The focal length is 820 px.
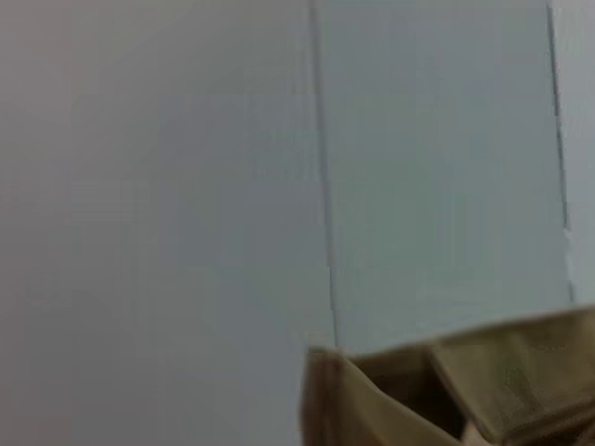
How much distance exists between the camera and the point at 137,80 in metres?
0.54

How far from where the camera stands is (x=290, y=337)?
0.61 m

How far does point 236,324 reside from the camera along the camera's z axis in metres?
0.57

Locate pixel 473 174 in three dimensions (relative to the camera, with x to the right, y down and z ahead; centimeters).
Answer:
(17.8, -4.9, 82.8)

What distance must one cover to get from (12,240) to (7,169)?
4.0 cm

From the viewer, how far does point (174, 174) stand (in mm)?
552

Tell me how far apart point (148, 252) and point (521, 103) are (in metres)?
0.54

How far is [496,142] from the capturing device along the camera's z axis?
866 mm

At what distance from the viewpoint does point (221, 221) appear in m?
0.58

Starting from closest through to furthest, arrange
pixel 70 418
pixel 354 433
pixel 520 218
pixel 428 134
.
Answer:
pixel 354 433
pixel 70 418
pixel 428 134
pixel 520 218

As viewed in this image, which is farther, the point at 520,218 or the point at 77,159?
the point at 520,218

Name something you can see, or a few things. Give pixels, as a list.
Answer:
- bag (492, 422)

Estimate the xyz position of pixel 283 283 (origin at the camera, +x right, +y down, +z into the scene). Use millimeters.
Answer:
(-11, 45, 613)

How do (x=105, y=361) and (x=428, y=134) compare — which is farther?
(x=428, y=134)

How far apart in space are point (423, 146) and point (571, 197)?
0.814 ft

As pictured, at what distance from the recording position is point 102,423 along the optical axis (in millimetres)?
486

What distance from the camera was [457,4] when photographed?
0.84 metres

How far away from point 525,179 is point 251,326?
0.44 m
